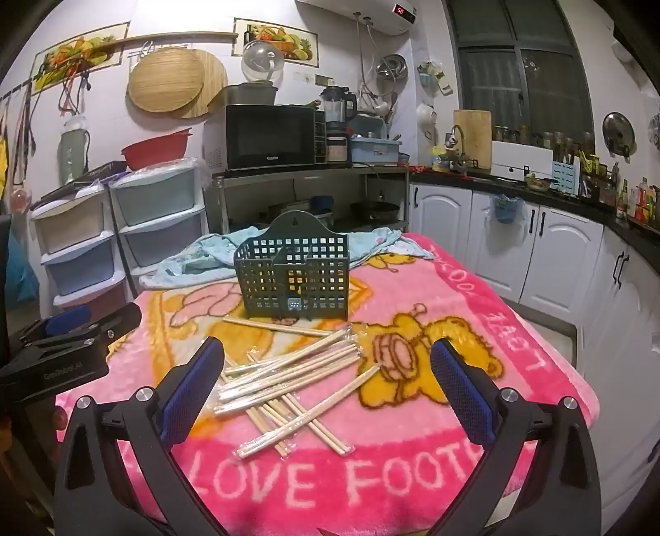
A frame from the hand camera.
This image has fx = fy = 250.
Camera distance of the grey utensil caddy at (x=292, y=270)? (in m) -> 0.386 m
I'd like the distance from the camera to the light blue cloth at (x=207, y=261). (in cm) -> 58.4 cm
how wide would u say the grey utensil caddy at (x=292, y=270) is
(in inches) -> 6.8 in
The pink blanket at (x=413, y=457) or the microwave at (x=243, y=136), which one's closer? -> the pink blanket
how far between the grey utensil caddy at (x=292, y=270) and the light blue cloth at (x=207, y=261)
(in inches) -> 12.5 in
